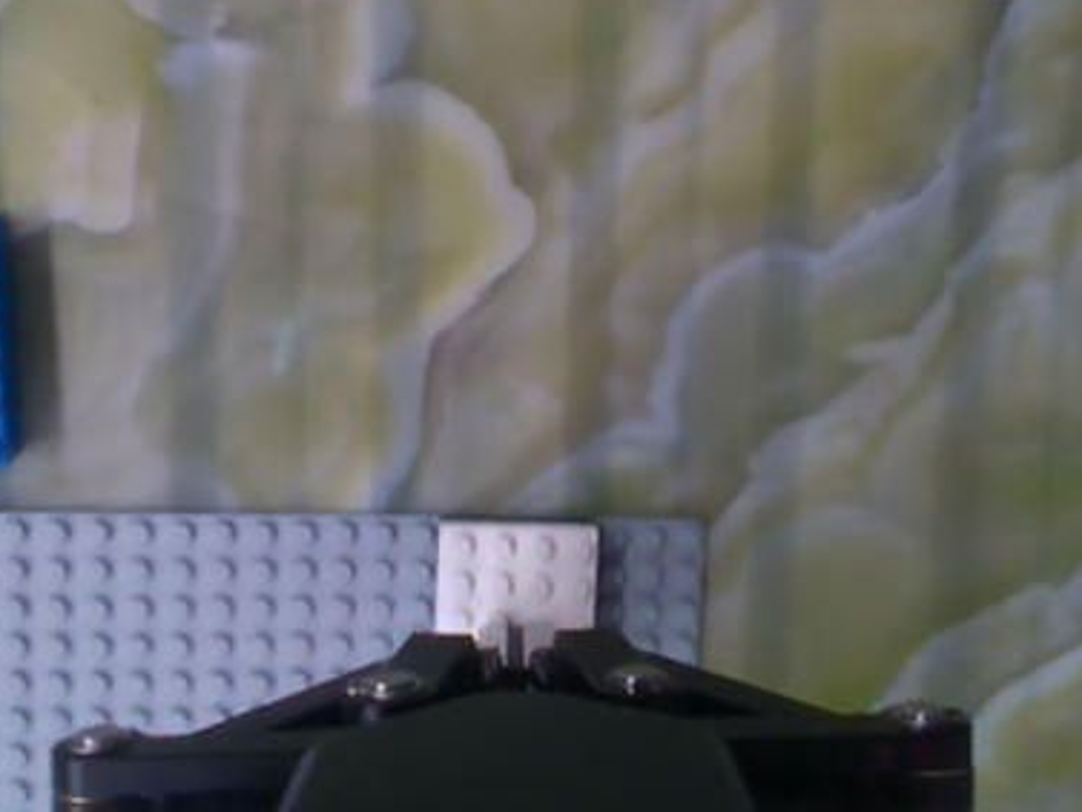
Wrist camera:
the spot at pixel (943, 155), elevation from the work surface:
0.000 m
